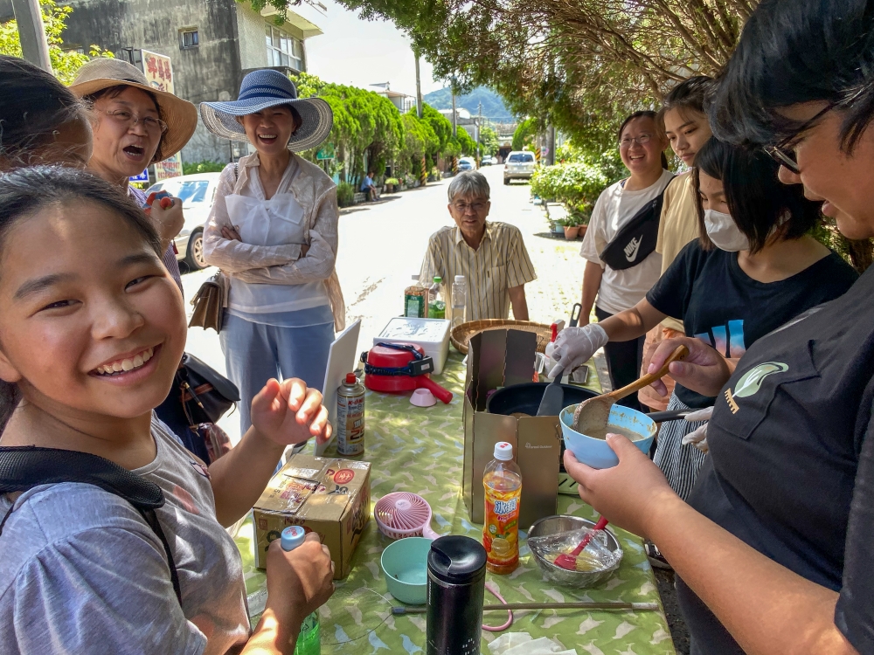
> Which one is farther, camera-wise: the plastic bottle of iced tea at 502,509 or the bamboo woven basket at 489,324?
the bamboo woven basket
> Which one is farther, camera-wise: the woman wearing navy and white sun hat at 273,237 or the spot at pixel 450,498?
the woman wearing navy and white sun hat at 273,237
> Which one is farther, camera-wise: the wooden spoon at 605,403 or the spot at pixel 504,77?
the spot at pixel 504,77
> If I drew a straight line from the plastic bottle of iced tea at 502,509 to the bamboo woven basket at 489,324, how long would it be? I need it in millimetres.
about 988 millimetres
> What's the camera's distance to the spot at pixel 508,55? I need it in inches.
about 102.5 inches
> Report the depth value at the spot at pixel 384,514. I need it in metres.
about 1.101 metres
